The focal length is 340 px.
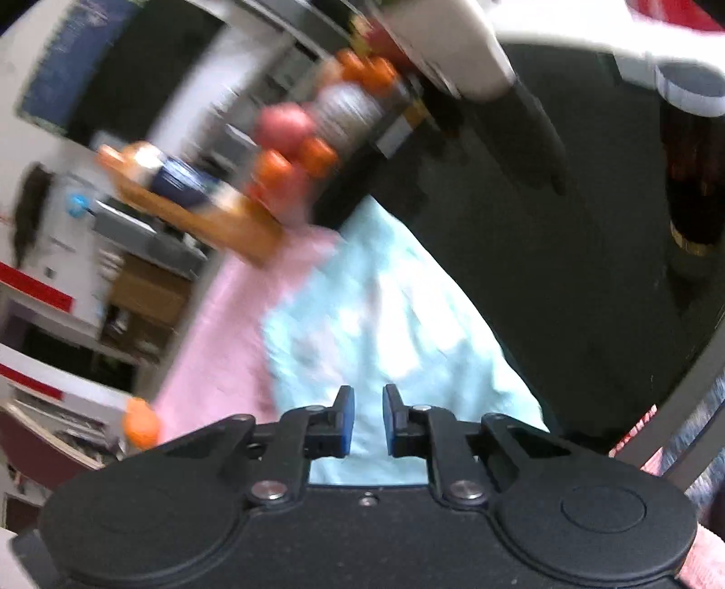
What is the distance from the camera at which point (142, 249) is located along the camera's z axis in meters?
2.006

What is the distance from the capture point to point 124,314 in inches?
82.68

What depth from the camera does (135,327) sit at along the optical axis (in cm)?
219.7

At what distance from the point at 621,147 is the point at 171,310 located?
2.651m

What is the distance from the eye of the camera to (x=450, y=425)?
0.085m

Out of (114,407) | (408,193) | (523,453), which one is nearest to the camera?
(523,453)

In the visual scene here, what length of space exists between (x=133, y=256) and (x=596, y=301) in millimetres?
2630

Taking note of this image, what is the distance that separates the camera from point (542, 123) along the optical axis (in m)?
0.220

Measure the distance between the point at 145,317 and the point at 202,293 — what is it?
1.945ft

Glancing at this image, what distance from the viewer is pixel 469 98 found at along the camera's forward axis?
29.5cm

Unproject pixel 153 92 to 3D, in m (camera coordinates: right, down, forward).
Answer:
(-1.417, -1.449, 1.514)

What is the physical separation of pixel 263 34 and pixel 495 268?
2.397 meters

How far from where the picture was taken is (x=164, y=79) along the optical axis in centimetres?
149.1

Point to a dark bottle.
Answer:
(689, 181)

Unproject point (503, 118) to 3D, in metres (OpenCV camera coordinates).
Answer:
(0.122, -0.178, 0.252)

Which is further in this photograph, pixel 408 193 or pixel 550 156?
pixel 408 193

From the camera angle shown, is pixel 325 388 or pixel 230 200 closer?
pixel 325 388

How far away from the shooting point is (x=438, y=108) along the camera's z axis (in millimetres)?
326
